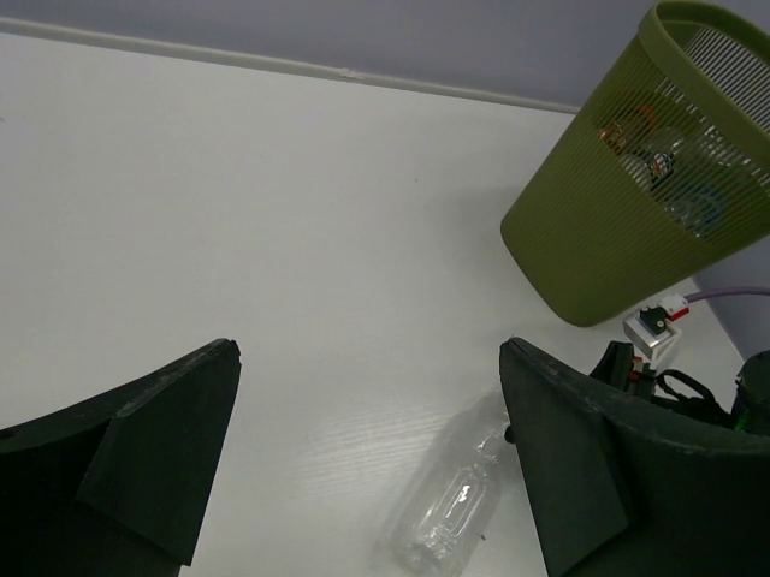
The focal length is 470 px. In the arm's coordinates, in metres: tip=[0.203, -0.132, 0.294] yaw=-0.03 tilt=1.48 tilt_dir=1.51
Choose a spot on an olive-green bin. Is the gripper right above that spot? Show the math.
Olive-green bin: pixel (608, 227)
Where the gripper would land: (264, 502)
Error right in the image ≈ 0.306 m
Error up in the image ≈ 0.265 m
Image right, in the arm's axes = (cos(yaw), sin(yaw)) = (cos(-0.03), sin(-0.03)) = (1.000, -0.030)
Image up, in the arm's axes = (-sin(yaw), cos(yaw)) = (0.030, 1.000)
Move = error right · image right + error up · image up = 0.306 · (1.000, -0.030) + 0.265 · (0.030, 1.000) = (0.314, 0.256) m
Goal = tip + move = (0.203, -0.132) + (0.314, 0.256) = (0.517, 0.124) m
Distance to move = √(0.314² + 0.256²) = 0.405 m
Lined up (within 0.02 m)? 0.405 ≥ 0.02, so no
